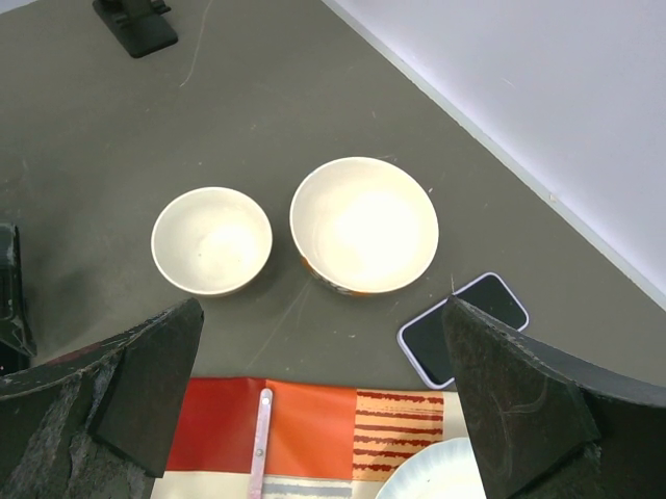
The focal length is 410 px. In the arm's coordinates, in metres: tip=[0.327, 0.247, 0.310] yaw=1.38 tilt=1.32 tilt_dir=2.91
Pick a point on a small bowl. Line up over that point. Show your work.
Small bowl: pixel (211, 239)
Going straight down, the gripper lands at: (278, 393)
Error right in the picture ≈ -0.083 m
Error up in the picture ≈ 0.159 m
Picture right, in the arm's axes = (cos(yaw), sin(yaw)) = (cos(1.38), sin(1.38)) = (0.190, 0.982)
Picture up, in the arm's axes = (-sin(yaw), cos(yaw)) = (-0.982, 0.190)
Move = error right × picture right + error up × picture up = -0.083 × (0.190, 0.982) + 0.159 × (-0.982, 0.190) = (-0.172, -0.051) m
New position = tip + move = (0.327, 0.247) + (-0.172, -0.051) = (0.155, 0.196) m
Length of the move = √((-0.172)² + (-0.051)²) = 0.179 m
Lined up already (within 0.02 m)? 0.179 ≥ 0.02, so no
